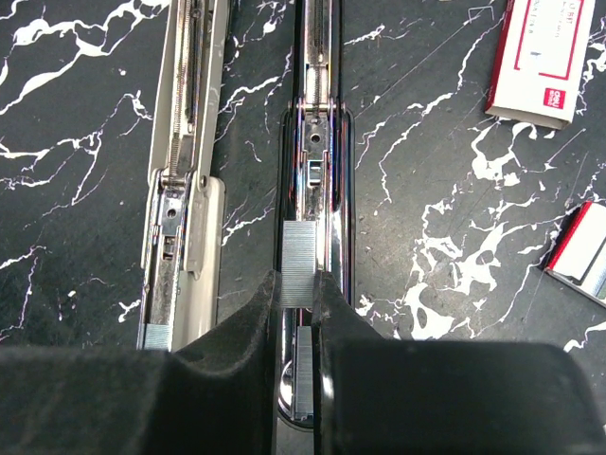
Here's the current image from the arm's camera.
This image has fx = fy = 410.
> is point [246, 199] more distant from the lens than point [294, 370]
yes
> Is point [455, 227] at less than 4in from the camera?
no
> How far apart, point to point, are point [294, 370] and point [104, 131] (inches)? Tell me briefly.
6.3in
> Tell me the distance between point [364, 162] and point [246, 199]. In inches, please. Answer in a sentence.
I get 2.5in.
